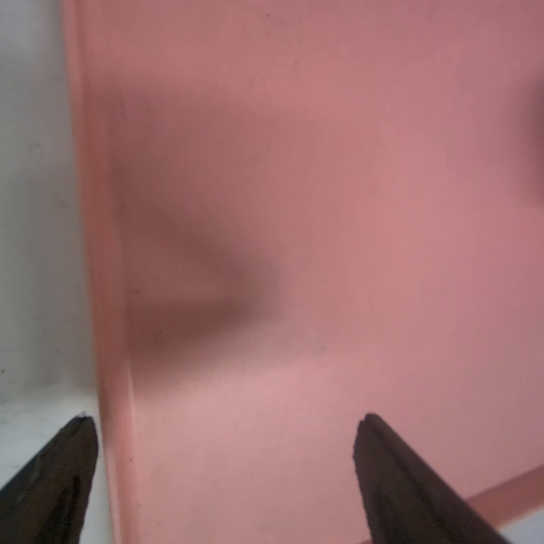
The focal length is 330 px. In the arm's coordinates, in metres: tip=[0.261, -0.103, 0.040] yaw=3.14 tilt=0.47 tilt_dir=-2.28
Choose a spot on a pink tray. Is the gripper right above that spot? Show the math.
Pink tray: at (350, 168)
Where the gripper would land: (205, 377)
Offset right in the image ≈ 0.056 m
Offset up in the image ≈ 0.072 m
Image right, in the arm's axes = (cos(yaw), sin(yaw)) = (cos(3.14), sin(3.14)) = (-1.000, 0.002)
Image up, in the arm's axes = (-sin(yaw), cos(yaw)) = (-0.002, -1.000)
Move = offset right × image right + offset up × image up = 0.056 × (-1.000, 0.002) + 0.072 × (-0.002, -1.000) = (-0.056, -0.072) m
New position = tip + move = (0.261, -0.103) + (-0.056, -0.072) = (0.205, -0.175) m
Distance to move = √((-0.056)² + (-0.072)²) = 0.091 m
Lined up (within 0.02 m)? 0.091 ≥ 0.02, so no
